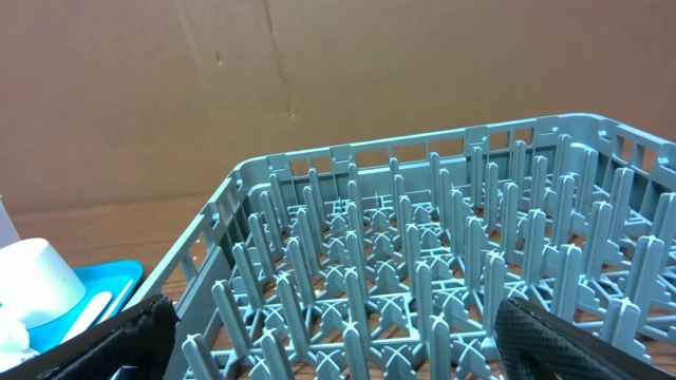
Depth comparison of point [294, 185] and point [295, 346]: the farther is point [294, 185].
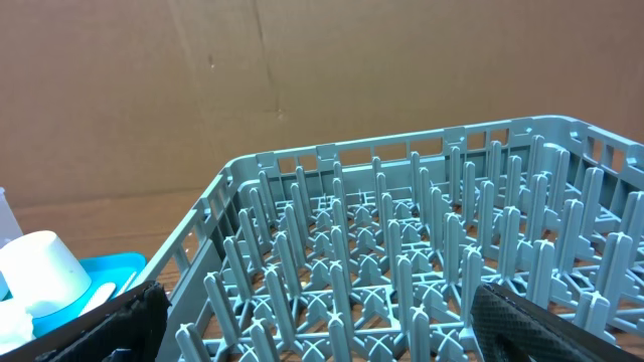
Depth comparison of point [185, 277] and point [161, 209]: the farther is point [161, 209].
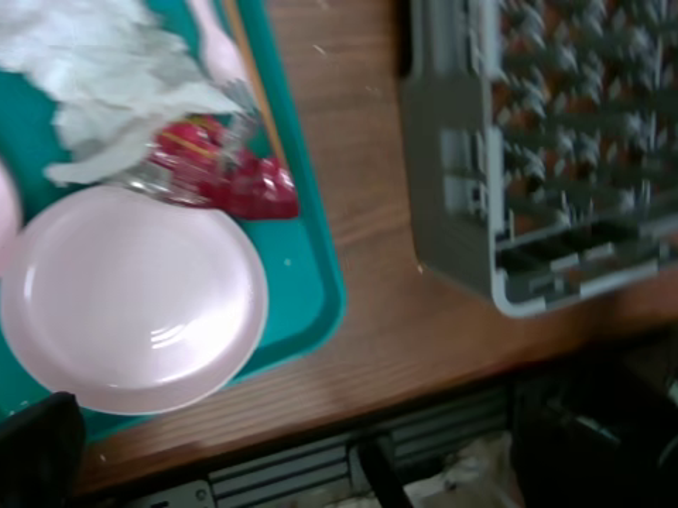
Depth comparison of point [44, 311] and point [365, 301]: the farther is point [365, 301].
